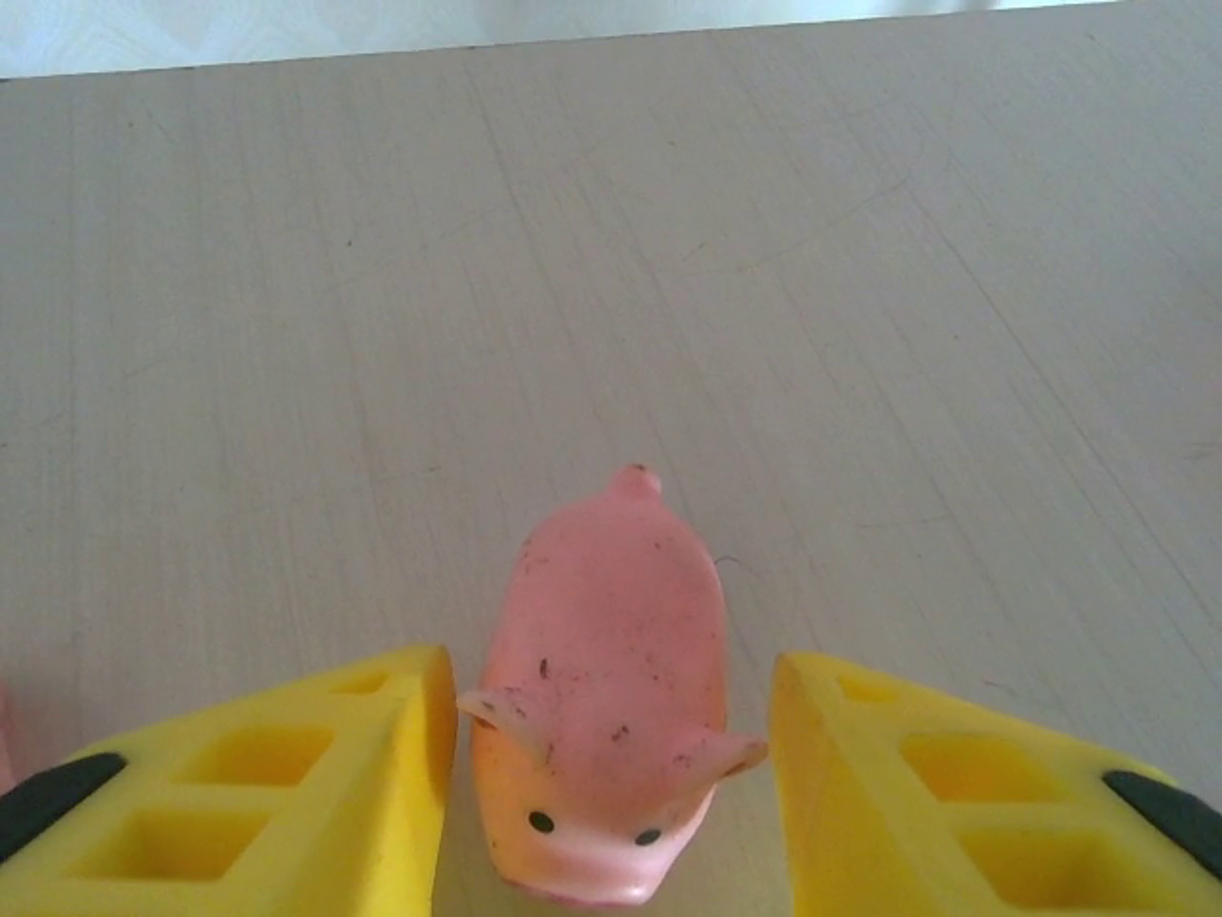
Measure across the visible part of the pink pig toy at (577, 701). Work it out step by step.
Real span ≈ 3.0 cm
Edges: (473, 731), (726, 659)
Span in pixels = √((726 - 473)² + (731 - 659)²) = 263 px
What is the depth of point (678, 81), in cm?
17.5
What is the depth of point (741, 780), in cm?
10.1
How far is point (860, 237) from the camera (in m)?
0.157
